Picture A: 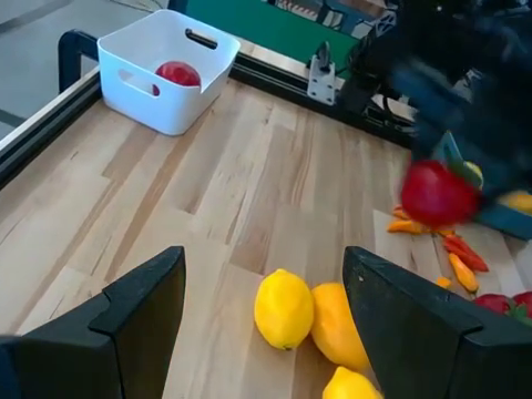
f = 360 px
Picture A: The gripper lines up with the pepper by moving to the right.
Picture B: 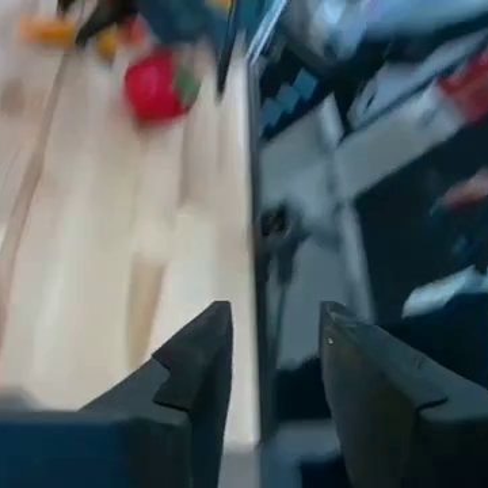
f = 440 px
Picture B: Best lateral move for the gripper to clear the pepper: right.
